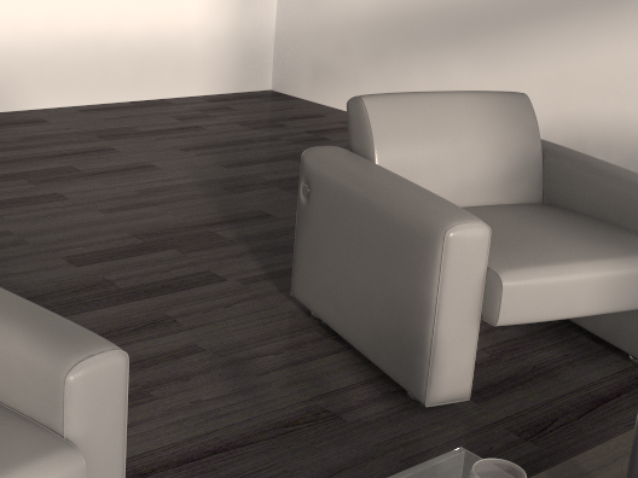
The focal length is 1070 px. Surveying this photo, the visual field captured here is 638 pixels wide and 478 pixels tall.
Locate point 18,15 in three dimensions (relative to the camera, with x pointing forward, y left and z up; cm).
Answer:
(582, 166, 124)

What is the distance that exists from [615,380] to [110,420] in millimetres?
1803

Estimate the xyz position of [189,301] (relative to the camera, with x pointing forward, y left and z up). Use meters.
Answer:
(3.48, 0.42, -0.20)

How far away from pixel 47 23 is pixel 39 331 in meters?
4.46

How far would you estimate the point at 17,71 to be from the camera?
5914mm

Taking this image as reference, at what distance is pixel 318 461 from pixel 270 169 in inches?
108

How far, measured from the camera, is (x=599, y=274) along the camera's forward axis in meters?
2.87

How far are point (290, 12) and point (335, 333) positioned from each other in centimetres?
403

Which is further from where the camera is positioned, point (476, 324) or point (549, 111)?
point (549, 111)

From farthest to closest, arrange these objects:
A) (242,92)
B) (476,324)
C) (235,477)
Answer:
(242,92), (476,324), (235,477)

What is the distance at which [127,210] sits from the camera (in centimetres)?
436

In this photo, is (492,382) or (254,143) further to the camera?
(254,143)

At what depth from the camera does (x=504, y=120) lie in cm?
348

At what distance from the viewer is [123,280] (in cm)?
361

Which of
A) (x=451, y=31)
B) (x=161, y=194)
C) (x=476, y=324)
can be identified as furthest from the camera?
(x=451, y=31)

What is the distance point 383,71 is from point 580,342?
3.29m

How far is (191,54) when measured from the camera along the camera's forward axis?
668 cm

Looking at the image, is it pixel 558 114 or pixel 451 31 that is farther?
pixel 451 31

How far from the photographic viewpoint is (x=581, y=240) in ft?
9.95

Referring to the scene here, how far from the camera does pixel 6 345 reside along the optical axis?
6.04ft

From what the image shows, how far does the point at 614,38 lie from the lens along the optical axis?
206 inches

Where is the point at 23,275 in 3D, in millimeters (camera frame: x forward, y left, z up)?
(3569, 993, -124)

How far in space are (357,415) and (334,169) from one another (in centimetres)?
76
